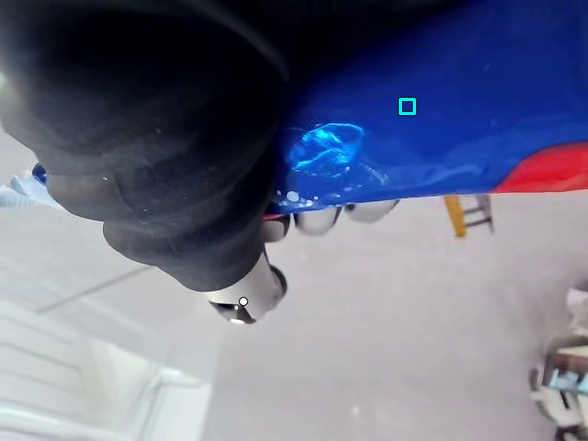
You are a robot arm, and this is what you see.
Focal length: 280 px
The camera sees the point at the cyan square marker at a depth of 2.6 inches.
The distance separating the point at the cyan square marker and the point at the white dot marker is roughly 3.1 inches.
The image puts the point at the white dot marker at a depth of 3.9 inches.
